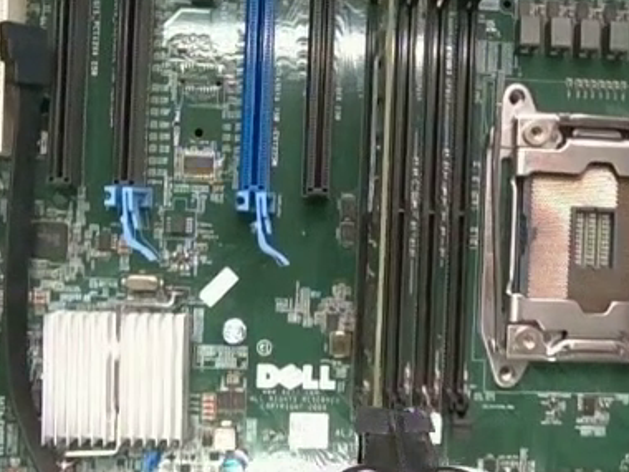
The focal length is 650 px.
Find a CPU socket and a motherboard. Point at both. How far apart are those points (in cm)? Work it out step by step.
CPU socket: at (590, 227), depth ≈ 22.4 cm
Motherboard: at (368, 149), depth ≈ 22.0 cm
Difference across the image ≈ 8.1 cm
Depth difference = 22.4 − 22.0 = 0.4 cm
Straight-line distance = √(difference across the image² + depth difference²) = √(8.1² + 0.4²) = 8.1 cm
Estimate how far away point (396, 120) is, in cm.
21.9
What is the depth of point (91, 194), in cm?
21.5
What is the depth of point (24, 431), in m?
0.20
